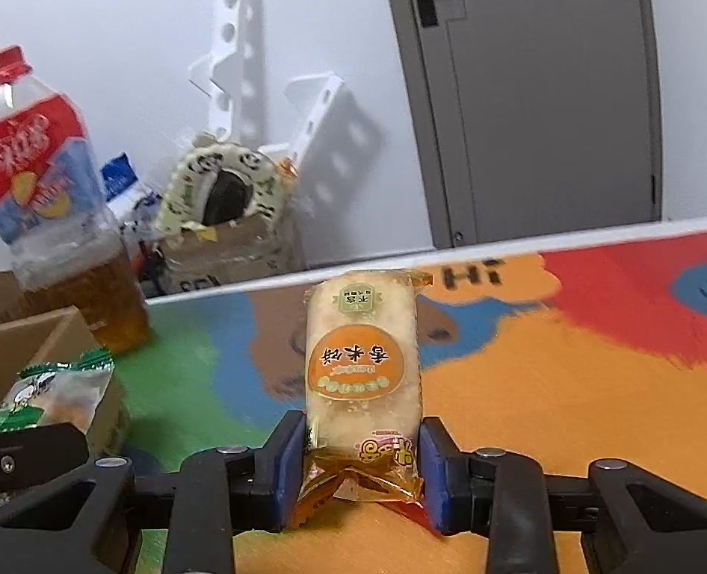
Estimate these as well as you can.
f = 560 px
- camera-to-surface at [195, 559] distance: 0.062 m
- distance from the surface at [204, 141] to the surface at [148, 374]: 1.200 m
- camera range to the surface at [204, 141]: 1.509 m
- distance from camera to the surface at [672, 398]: 0.289 m
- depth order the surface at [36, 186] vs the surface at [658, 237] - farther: The surface at [658, 237]
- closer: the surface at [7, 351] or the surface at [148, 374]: The surface at [7, 351]
